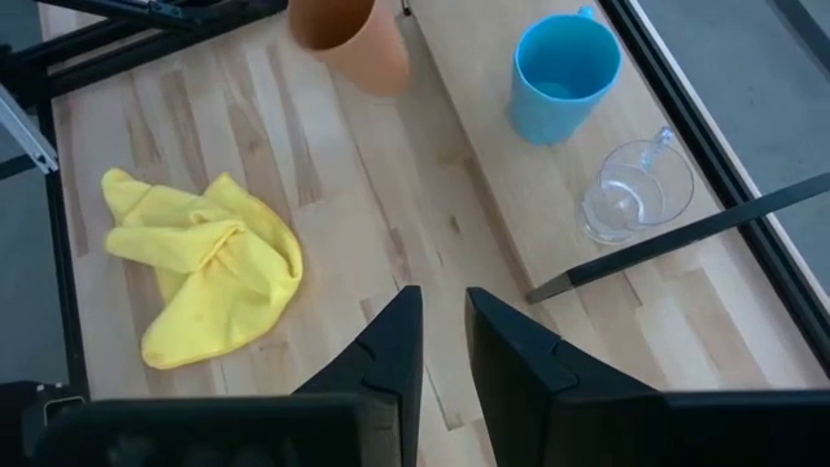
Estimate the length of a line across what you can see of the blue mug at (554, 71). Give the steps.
Actual size ≈ 8.8 cm
Edge pixels: (517, 41), (595, 104)
Apparent size = sqrt((595 - 517)^2 + (104 - 41)^2) = 100 px
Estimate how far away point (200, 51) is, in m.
0.566
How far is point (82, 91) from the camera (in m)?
0.567
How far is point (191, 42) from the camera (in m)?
0.567
